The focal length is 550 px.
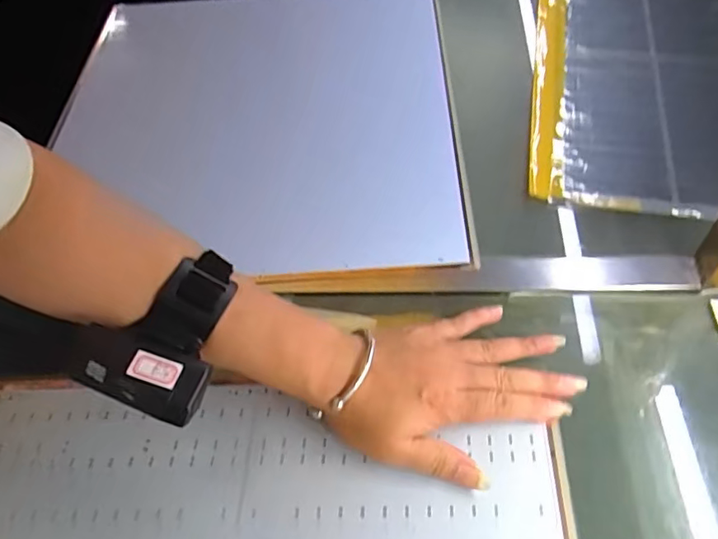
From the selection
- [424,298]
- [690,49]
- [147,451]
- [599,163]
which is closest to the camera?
[147,451]

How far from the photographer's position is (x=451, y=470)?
34.1 centimetres

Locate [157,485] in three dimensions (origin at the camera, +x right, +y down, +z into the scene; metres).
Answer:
(-0.131, 0.142, 0.371)

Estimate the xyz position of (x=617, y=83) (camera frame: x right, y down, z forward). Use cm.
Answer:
(27.2, -19.5, 55.5)

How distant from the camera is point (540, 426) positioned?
360 millimetres

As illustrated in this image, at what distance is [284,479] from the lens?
1.194 ft

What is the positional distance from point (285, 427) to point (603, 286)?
10.42 inches

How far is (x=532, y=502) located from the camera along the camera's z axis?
334 mm

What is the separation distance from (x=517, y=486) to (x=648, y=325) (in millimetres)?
164

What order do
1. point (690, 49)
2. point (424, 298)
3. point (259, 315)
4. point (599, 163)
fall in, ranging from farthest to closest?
point (690, 49)
point (599, 163)
point (424, 298)
point (259, 315)

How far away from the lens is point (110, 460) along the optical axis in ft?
1.259

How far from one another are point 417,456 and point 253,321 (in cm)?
13.4

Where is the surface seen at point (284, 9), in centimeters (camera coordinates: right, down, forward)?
(-9.5, -34.1, 72.9)

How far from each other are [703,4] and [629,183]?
12.33 inches

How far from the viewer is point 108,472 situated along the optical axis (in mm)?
380

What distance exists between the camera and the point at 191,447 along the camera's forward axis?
383mm

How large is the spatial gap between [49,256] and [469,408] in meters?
0.266

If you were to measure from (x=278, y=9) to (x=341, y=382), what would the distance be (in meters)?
0.568

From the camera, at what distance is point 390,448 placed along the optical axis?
0.344 meters

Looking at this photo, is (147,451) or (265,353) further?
(147,451)

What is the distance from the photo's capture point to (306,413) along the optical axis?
38.9 cm

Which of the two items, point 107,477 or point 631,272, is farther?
point 631,272

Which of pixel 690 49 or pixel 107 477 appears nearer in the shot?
pixel 107 477
